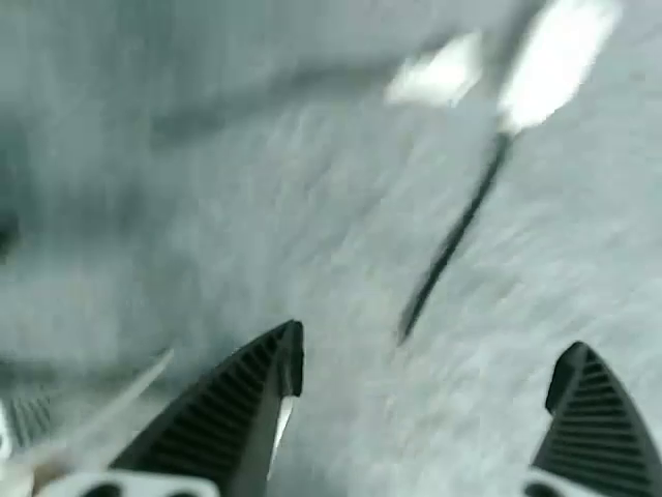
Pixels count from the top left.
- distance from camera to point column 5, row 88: 25.3 cm
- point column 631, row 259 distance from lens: 26.1 cm
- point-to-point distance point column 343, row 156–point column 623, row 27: 16.1 cm
